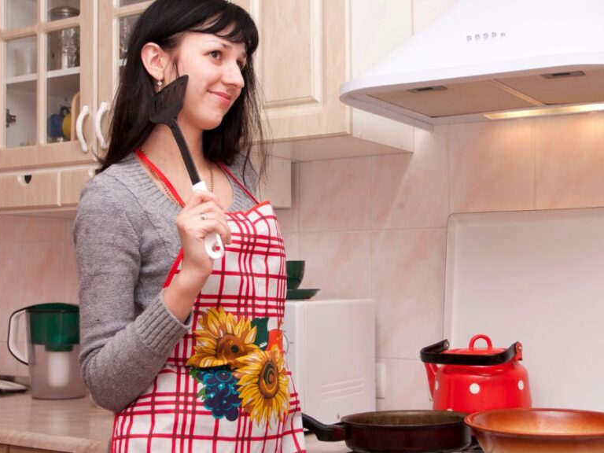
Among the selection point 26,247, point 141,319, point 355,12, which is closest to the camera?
point 141,319

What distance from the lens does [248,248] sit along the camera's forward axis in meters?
1.29

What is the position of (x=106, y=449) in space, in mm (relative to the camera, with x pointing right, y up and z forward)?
(-364, -415, 1667)

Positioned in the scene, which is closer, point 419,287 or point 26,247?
point 419,287

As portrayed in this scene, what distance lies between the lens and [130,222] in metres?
1.23

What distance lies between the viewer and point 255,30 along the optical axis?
53.8 inches

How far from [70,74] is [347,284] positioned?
32.8 inches

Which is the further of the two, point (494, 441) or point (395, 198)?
point (395, 198)

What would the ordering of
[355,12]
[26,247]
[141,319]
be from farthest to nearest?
[26,247]
[355,12]
[141,319]

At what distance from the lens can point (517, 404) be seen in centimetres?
160

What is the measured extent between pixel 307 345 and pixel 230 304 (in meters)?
0.56

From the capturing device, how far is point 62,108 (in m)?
2.18

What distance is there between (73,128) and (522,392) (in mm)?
1201

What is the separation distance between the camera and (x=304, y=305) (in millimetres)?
1802

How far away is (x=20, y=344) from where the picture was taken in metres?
2.69

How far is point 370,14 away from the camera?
1809 mm

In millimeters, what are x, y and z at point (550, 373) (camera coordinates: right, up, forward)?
(497, -295, 1754)

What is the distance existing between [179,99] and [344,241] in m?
0.95

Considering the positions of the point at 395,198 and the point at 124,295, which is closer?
the point at 124,295

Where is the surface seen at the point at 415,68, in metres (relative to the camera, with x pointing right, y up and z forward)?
(0.20, 0.27, 1.53)

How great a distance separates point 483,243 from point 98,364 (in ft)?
3.14

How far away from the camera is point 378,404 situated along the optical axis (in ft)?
6.72

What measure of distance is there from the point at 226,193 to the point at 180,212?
15 cm
